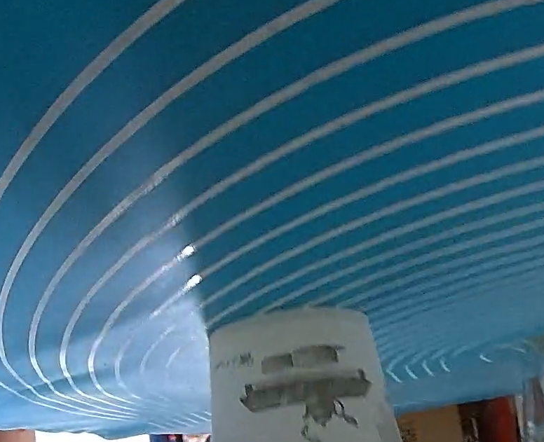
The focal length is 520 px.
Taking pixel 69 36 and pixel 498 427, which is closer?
pixel 69 36

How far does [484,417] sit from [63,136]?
64.3 cm

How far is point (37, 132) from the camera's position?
0.256ft

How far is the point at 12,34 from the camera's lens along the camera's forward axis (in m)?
0.060

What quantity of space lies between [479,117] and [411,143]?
13 millimetres

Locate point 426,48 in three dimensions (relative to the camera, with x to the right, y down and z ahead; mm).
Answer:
(21, -25, 70)

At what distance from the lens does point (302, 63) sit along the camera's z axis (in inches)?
2.85

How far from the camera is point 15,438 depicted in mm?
1599

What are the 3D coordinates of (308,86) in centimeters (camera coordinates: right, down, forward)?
(0.5, -2.0, 7.7)

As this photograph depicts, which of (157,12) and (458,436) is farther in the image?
(458,436)

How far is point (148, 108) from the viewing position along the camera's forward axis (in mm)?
78

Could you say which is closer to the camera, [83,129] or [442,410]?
[83,129]

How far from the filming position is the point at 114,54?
67mm

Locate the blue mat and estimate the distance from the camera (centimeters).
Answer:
[135, 63], 6.9 centimeters

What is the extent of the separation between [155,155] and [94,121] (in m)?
0.013

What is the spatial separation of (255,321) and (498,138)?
9.4 centimetres

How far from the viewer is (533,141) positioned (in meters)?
0.089

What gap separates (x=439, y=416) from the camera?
0.607 metres
